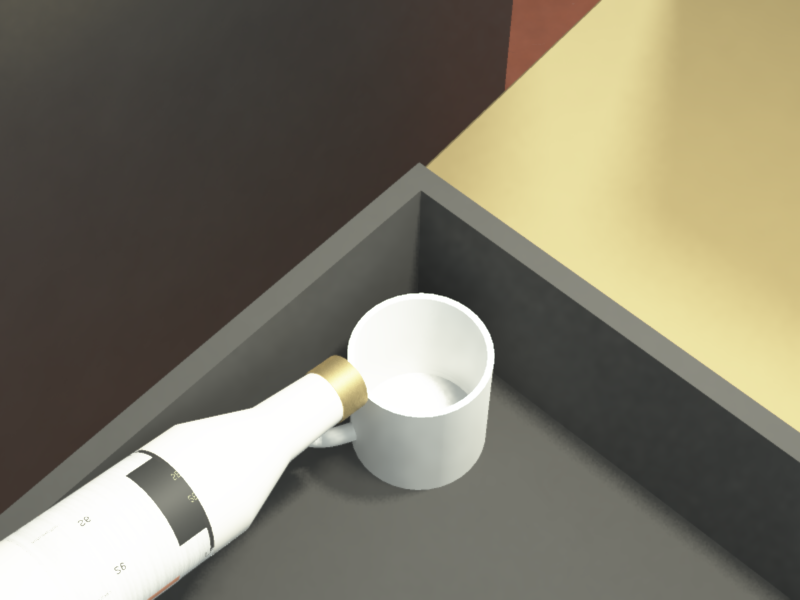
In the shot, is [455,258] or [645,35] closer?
[455,258]

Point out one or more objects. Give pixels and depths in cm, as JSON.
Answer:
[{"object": "bottle", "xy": [174, 497], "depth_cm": 67.0}]

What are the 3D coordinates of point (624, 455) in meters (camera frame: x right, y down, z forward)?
(0.122, 0.084, 0.819)

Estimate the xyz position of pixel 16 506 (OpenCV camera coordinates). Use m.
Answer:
(-0.175, 0.094, 0.687)

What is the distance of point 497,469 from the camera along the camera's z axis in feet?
2.728

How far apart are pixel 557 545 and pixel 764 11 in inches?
17.18

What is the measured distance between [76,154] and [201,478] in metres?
0.332

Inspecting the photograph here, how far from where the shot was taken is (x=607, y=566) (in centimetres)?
79.9

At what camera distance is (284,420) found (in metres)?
0.724

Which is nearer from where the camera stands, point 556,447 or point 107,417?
point 556,447

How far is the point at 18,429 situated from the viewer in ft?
3.489

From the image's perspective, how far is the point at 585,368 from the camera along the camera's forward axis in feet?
2.589

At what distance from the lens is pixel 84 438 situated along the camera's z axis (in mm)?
1147

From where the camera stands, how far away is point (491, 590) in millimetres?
791

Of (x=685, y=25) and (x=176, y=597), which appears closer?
(x=176, y=597)

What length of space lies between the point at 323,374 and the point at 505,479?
0.458 feet

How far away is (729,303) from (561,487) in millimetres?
165

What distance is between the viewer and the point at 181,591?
78.9 centimetres
